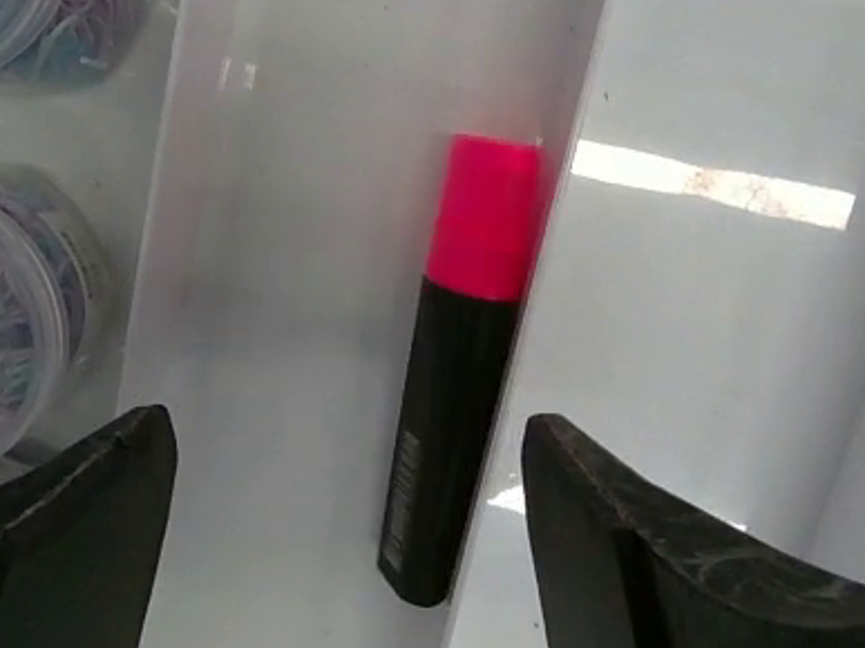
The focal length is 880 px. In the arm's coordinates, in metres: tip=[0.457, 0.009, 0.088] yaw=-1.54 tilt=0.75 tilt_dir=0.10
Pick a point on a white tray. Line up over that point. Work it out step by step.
White tray: at (808, 88)
Where the gripper would land: (374, 365)
Error right in the image ≈ 0.097 m
Error up in the image ≈ 0.064 m
Image right, in the arm's axes = (cos(yaw), sin(yaw)) = (cos(-1.54), sin(-1.54)) = (0.031, -1.000)
Image up, in the arm's axes = (-sin(yaw), cos(yaw)) = (1.000, 0.031)
Move = error right × image right + error up × image up = 0.097 × (0.031, -1.000) + 0.064 × (1.000, 0.031) = (0.067, -0.095) m
Target = tip + move = (0.457, 0.009) + (0.067, -0.095) = (0.524, -0.086) m
Distance to move = √(0.067² + (-0.095)²) = 0.116 m
Lined up before the move (within 0.02 m)? 0.116 ≥ 0.02, so no
